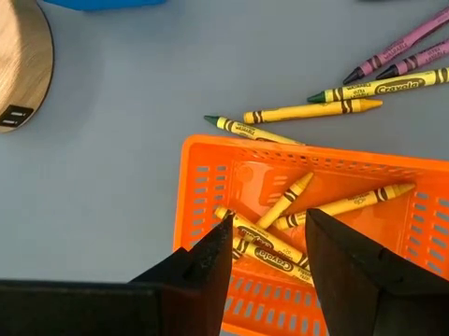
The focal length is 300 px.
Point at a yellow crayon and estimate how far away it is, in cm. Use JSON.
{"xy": [292, 192], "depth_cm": 20.8}
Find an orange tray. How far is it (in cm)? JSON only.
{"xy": [238, 173], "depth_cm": 23.0}
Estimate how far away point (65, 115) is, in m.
0.275
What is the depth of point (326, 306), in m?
0.084
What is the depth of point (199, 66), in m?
0.235
